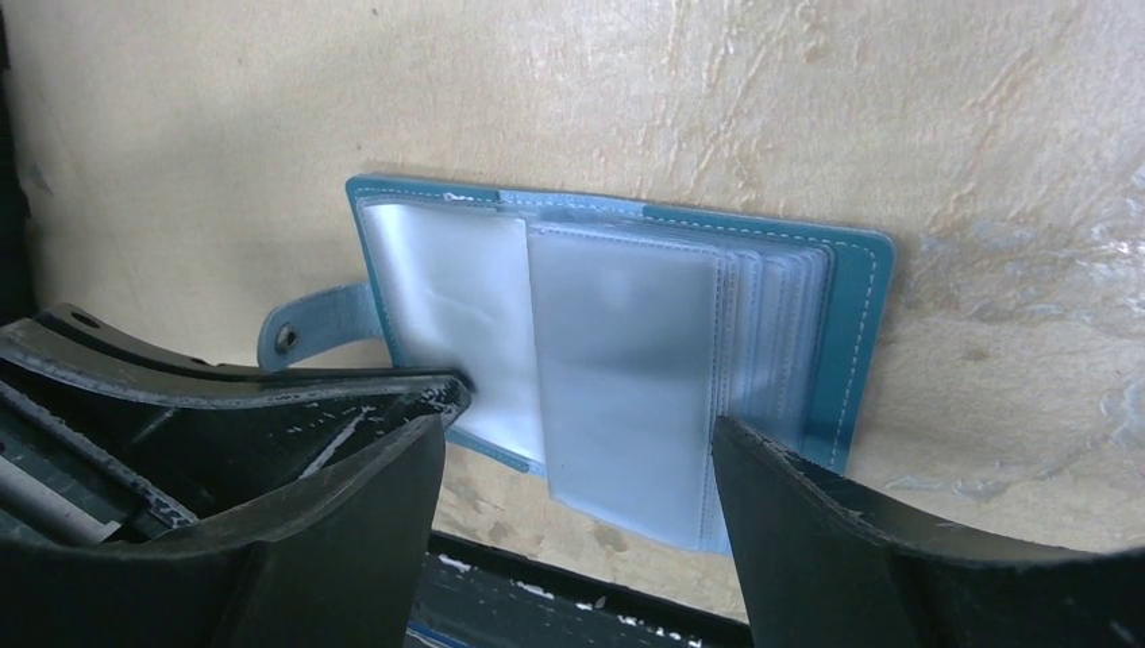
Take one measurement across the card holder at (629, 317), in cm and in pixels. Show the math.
Real span ≈ 17.4 cm
Opposite edges: (265, 323), (859, 400)
Span in the image = sqrt((859 - 265)^2 + (400 - 323)^2) = 599 px
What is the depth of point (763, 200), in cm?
13.6
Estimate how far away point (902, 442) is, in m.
0.145
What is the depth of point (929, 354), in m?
0.133
